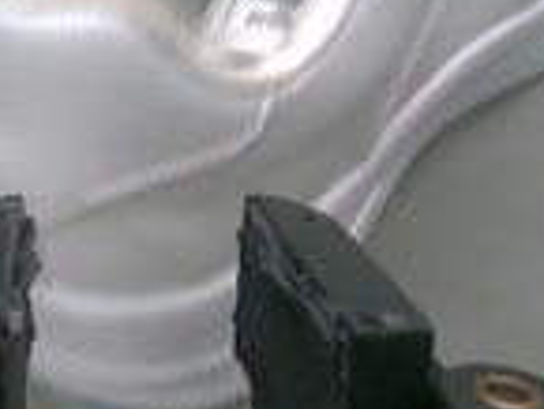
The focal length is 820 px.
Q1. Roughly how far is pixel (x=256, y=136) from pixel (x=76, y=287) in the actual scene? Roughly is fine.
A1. 5 cm.

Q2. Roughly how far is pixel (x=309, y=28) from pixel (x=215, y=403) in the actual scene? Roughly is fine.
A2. 8 cm.

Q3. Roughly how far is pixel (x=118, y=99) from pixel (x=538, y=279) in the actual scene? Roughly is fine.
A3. 13 cm.

